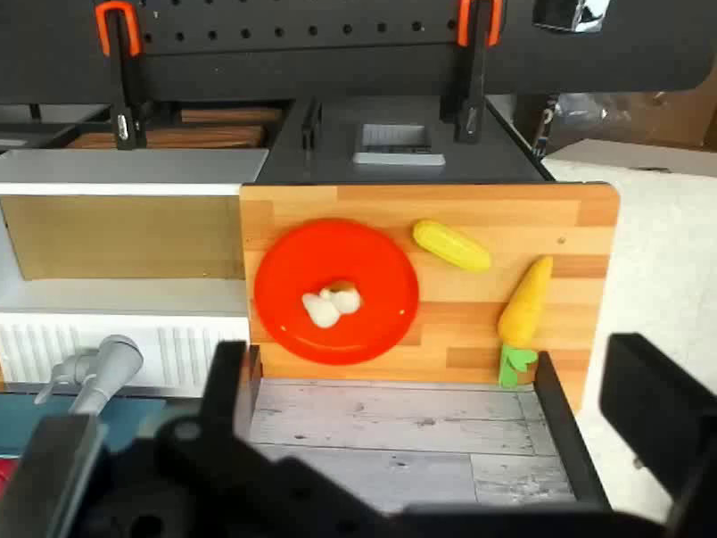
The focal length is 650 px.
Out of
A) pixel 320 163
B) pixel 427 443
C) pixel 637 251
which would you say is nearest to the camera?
pixel 427 443

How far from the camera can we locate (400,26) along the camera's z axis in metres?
0.545

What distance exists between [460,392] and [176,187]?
40.0 centimetres

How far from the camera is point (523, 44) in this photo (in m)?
0.564

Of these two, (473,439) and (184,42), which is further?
(473,439)

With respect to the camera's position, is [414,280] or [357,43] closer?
[357,43]

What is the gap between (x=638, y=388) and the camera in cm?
14.2

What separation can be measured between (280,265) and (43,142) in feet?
1.356

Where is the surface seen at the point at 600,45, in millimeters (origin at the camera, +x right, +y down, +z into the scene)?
(200, -186, 564)

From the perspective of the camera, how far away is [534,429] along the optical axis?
0.705 m

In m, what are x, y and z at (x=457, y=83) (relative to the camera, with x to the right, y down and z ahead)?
(0.082, -0.157, 0.565)

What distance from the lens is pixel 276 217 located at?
71.1 cm

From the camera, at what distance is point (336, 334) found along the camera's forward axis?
29.72 inches

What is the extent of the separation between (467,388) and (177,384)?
353 mm

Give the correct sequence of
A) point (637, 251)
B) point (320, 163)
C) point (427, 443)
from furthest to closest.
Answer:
point (637, 251), point (320, 163), point (427, 443)

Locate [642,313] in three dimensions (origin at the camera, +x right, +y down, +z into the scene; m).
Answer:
(0.551, 0.088, 1.310)

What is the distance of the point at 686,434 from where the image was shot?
12.2 cm

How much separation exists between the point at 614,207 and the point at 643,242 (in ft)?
2.019

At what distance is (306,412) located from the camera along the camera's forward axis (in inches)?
28.33

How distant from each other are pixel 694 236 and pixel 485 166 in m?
0.665

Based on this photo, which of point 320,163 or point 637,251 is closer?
point 320,163

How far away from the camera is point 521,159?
0.802 meters

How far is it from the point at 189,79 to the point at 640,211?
93.1 centimetres
